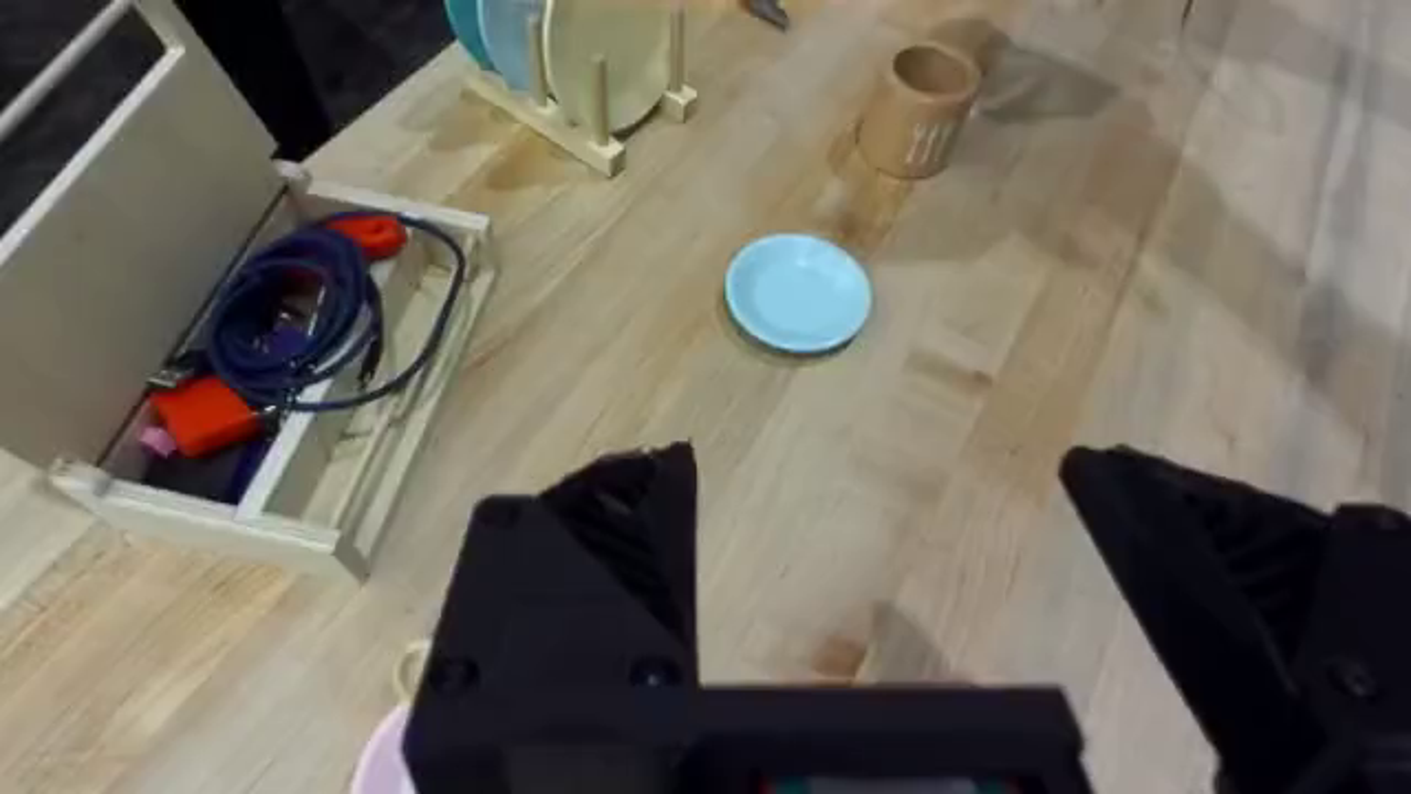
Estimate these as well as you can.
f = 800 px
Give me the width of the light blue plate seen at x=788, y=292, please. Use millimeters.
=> Around 78 mm.
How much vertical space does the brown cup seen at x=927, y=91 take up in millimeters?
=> Around 58 mm.
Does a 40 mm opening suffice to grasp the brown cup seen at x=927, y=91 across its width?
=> No.
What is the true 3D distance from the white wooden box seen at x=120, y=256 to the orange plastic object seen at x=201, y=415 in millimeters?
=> Around 69 mm.
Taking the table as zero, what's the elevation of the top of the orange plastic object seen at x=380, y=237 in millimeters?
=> Around 56 mm.
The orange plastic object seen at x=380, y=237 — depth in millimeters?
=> Around 377 mm.
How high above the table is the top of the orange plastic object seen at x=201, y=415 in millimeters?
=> Around 47 mm.
